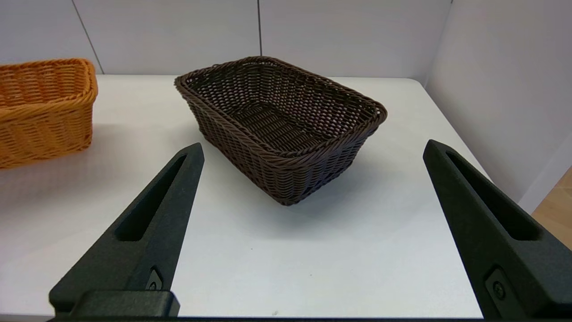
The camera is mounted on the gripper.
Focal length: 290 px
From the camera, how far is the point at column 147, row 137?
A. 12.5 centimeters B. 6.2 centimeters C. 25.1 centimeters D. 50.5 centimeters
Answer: D. 50.5 centimeters
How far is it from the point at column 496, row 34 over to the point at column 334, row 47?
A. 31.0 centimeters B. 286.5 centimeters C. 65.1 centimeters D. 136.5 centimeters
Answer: A. 31.0 centimeters
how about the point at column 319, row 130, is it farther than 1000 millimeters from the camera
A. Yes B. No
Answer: B. No
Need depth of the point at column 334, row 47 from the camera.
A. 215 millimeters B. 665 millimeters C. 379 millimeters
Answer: B. 665 millimeters
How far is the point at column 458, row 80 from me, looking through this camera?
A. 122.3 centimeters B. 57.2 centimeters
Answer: B. 57.2 centimeters
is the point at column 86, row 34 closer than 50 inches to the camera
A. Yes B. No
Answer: A. Yes
